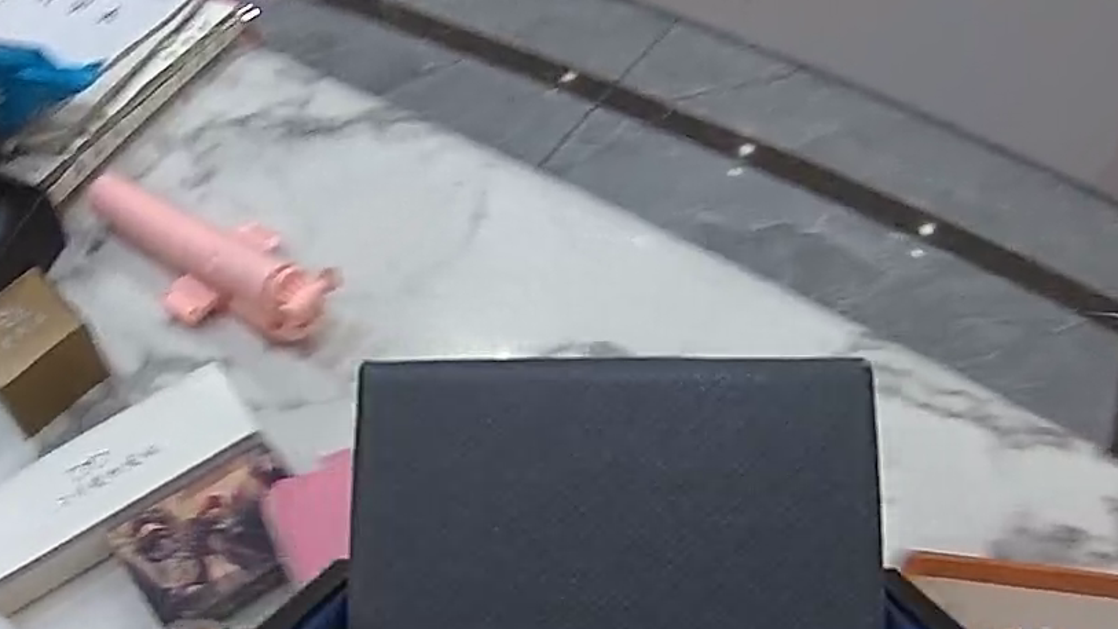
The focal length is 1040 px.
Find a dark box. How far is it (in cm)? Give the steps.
Position in the image: (614, 596)
Edges: (347, 623), (886, 615)
Size in the image = sqrt((886 - 347)^2 + (623 - 615)^2) = 539 px
Physical size ≈ 6.2 cm
Depth = focal length * physical size / size in the image = 1040 * 6.2 / 539 = 12.0 cm
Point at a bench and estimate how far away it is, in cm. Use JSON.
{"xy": [498, 238], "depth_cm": 60.4}
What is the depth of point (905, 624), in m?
0.112
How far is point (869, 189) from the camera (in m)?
1.286
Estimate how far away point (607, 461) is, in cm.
11.7
